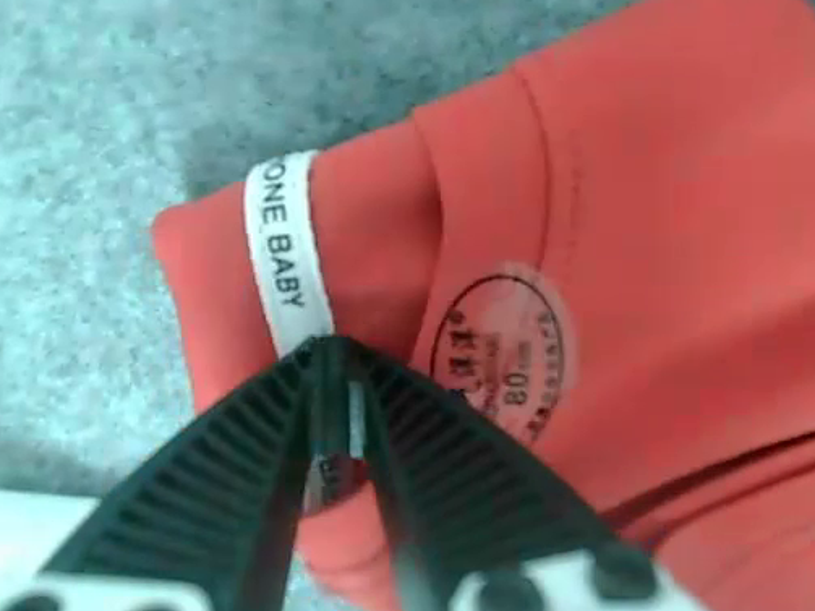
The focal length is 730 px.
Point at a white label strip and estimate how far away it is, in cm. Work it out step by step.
Position in the image: (277, 248)
Edge pixels: (279, 158), (297, 347)
Span in pixels = √((297 - 279)² + (347 - 158)²) = 190 px
True span ≈ 3.1 cm
Depth = focal length × true span / span in pixels = 730 × 3.1 / 190 = 11.9 cm
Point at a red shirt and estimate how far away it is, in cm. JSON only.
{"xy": [650, 248], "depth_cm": 11.4}
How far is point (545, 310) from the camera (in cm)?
11.7
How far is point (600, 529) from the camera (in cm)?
8.5
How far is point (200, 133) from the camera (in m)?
0.126
